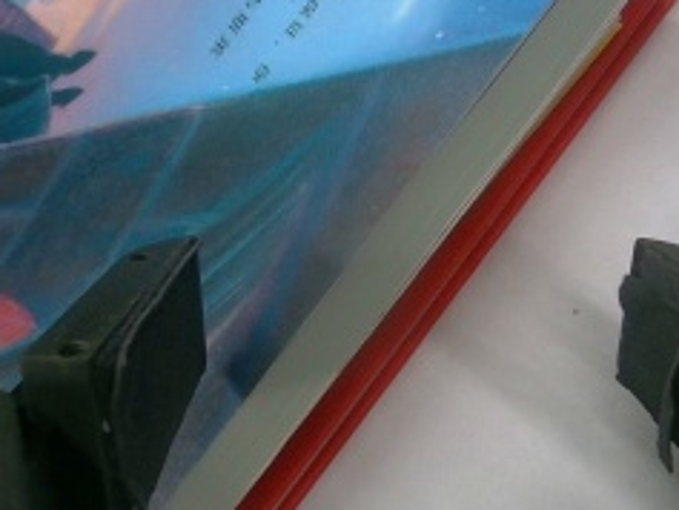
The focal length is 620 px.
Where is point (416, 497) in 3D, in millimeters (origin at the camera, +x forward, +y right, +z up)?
(128, 16, -49)

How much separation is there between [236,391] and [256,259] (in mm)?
24

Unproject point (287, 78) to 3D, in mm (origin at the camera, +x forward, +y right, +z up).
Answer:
(126, -11, 36)

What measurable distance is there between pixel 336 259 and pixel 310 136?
27 mm

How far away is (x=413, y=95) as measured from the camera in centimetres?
10.9

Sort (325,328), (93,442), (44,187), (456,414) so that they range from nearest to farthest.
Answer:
(93,442), (325,328), (456,414), (44,187)

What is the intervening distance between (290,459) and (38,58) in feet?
0.455

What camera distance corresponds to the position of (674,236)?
122mm

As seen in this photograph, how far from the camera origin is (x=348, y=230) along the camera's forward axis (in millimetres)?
106

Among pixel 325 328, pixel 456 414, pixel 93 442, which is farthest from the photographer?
pixel 456 414

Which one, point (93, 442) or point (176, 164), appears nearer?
point (93, 442)

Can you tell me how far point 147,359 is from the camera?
7.5cm

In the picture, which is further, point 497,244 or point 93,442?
point 497,244

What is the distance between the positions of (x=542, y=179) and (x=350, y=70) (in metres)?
0.052

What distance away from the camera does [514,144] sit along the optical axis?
0.112 m

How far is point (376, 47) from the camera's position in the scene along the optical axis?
0.384 feet

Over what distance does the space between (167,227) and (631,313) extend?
7.9 cm

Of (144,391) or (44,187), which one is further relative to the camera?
(44,187)

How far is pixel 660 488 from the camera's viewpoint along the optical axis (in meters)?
0.109

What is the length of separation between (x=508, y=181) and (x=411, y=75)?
4.0 cm

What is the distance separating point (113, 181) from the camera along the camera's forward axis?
0.145 m

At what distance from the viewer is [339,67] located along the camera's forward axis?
0.120 meters

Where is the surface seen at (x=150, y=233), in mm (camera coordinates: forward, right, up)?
(116, -35, 4)
